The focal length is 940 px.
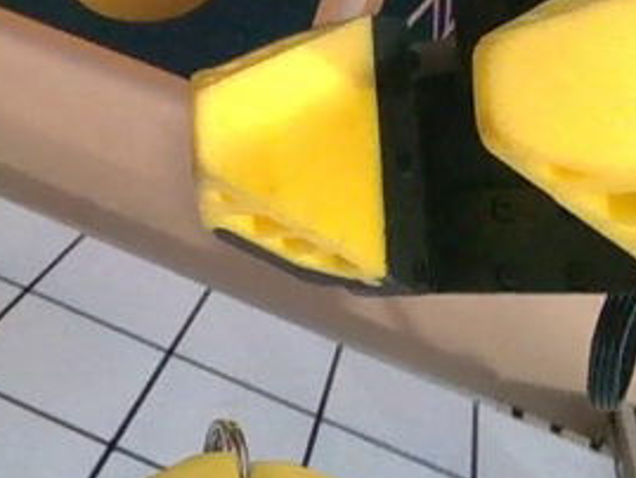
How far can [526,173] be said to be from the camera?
0.437ft

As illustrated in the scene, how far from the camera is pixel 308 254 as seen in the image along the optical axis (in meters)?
0.197

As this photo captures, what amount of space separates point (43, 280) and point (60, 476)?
0.175 m

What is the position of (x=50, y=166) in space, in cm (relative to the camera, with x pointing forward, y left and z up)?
(75.4, 22.1, 6.0)

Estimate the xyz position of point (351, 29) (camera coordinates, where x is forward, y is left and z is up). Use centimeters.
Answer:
(19.8, -0.7, 4.5)

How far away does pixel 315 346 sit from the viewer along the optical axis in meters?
0.657

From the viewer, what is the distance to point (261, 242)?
191 millimetres

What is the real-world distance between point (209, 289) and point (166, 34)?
0.197 meters

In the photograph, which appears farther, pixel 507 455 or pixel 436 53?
pixel 507 455

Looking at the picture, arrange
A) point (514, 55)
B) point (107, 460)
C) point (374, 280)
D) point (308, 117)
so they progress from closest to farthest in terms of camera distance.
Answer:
point (514, 55) → point (308, 117) → point (374, 280) → point (107, 460)

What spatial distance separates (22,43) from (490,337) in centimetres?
43.2

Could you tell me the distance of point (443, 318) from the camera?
74.0 cm

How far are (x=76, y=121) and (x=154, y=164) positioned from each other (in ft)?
0.238

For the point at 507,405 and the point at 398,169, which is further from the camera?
the point at 507,405

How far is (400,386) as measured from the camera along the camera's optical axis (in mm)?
652

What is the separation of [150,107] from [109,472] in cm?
32.8

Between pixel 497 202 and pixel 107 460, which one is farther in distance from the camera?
pixel 107 460

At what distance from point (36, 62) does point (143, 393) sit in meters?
0.316

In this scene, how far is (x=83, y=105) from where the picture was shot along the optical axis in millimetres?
730

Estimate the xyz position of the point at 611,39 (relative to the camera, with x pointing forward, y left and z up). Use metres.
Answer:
(0.127, -0.039, 0.027)

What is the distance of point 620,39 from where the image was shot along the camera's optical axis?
0.416 feet

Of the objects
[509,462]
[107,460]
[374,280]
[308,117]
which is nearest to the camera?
[308,117]

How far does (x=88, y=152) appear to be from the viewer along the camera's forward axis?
74.4 centimetres
